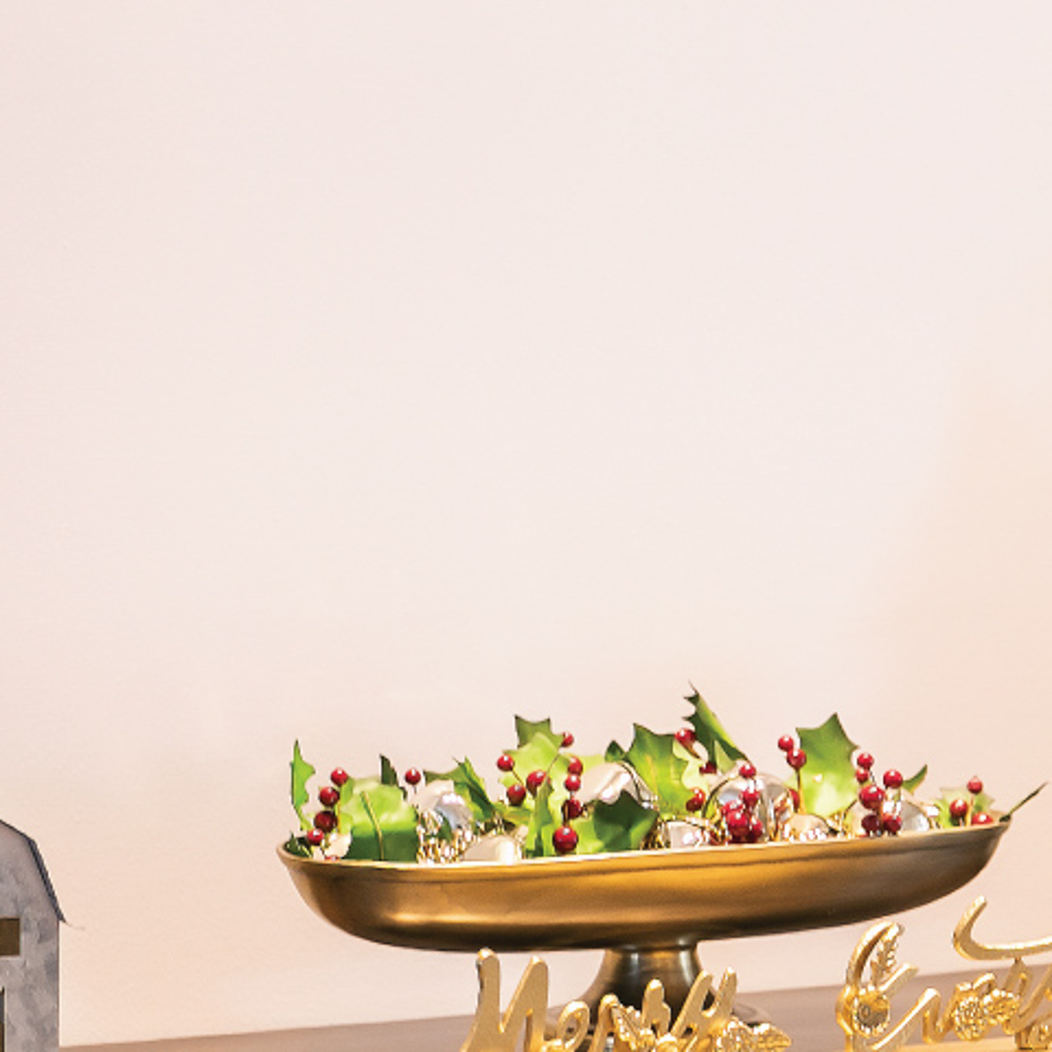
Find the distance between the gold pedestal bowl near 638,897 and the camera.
2.111 m
